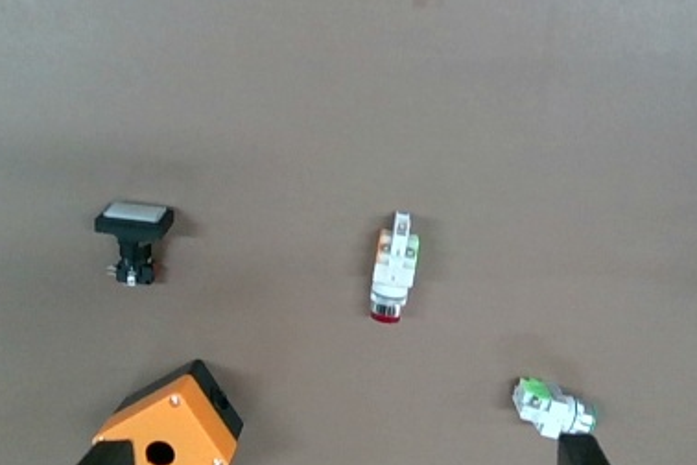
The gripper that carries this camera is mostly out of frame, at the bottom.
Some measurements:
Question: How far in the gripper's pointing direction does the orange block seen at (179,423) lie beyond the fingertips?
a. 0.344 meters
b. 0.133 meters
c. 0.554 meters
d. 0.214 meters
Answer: a

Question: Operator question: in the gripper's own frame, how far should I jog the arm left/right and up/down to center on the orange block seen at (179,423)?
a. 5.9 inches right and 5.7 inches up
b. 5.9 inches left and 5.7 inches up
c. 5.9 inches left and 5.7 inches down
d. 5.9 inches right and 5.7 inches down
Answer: c

